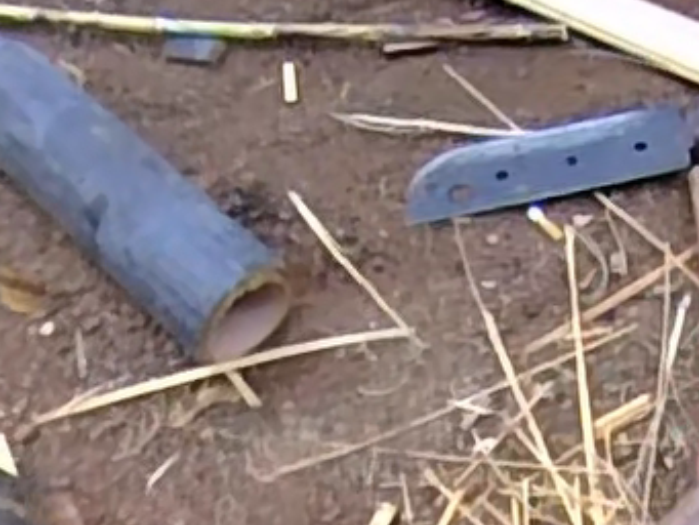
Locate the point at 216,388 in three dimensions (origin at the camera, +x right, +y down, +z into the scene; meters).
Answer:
(-0.085, 0.082, 0.801)

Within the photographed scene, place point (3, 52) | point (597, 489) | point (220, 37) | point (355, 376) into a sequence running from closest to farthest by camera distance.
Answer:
point (597, 489)
point (355, 376)
point (3, 52)
point (220, 37)

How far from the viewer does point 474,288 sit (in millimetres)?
838

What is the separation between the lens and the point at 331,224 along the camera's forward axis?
0.902 m

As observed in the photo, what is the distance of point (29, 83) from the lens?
2.982ft

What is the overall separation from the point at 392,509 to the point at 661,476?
0.549ft

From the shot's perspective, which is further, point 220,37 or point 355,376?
point 220,37

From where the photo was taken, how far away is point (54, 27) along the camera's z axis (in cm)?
109.0

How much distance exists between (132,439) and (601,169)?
380 millimetres

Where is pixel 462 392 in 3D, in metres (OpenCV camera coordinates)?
(0.074, 0.086, 0.790)

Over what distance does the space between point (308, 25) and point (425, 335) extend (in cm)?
32.6

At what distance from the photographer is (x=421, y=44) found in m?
1.003

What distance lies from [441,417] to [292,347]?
0.108 metres

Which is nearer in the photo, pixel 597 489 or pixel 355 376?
pixel 597 489

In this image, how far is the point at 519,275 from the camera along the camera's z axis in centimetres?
84.4

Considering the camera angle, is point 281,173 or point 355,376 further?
point 281,173

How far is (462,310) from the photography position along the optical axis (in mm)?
831

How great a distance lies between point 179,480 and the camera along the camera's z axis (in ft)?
2.527

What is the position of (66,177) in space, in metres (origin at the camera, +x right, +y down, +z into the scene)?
(-0.188, -0.057, 0.857)

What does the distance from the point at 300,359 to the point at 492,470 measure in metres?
0.151

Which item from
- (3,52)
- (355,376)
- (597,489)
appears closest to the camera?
(597,489)

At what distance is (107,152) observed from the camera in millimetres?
854

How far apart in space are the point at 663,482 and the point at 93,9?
2.145ft
